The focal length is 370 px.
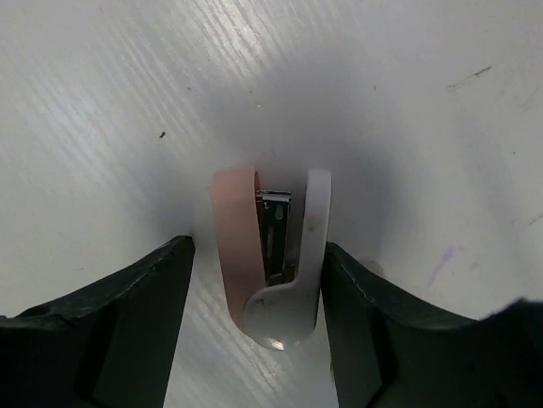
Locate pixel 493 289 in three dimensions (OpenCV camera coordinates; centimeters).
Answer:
(9.6, 3.7, 15.8)

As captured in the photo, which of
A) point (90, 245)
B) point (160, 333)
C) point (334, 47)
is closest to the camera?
point (160, 333)

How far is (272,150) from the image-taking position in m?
0.142

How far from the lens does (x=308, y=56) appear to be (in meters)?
0.132

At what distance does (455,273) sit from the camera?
15.6 cm

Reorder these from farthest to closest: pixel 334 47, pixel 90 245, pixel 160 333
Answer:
pixel 90 245
pixel 334 47
pixel 160 333

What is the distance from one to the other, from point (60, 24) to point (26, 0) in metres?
0.013

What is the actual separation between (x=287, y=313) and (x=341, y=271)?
0.033 meters

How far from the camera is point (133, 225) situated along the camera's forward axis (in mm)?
150

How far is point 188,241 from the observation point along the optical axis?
0.147 meters

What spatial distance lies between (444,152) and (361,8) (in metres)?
0.061

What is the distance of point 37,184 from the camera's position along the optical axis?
14.5cm

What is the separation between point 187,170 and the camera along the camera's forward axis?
14.4 centimetres

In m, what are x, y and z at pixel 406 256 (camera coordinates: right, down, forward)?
(0.056, 0.022, 0.154)

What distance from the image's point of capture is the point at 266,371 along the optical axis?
17.0 cm

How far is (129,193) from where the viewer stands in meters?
0.146

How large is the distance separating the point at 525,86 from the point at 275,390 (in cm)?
16.4

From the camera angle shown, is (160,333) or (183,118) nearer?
(160,333)

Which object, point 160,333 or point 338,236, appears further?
point 338,236

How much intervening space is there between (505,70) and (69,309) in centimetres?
15.6

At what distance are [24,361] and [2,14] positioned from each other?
13.2 cm

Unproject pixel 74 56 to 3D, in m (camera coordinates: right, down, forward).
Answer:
(-0.071, -0.053, 0.132)
